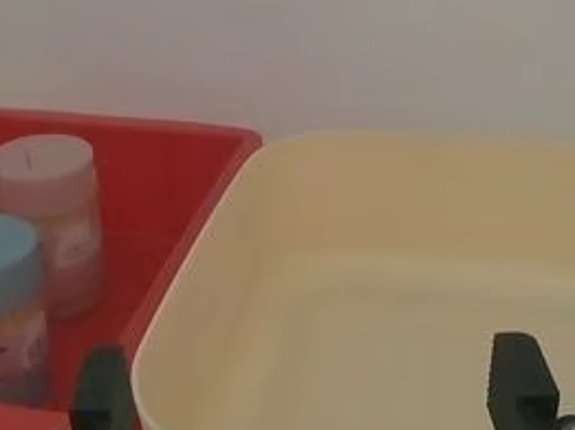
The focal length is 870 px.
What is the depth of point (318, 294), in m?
0.441
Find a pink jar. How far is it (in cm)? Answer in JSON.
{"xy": [40, 175], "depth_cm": 38.7}
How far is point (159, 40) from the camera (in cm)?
54.1
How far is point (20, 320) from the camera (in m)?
0.319
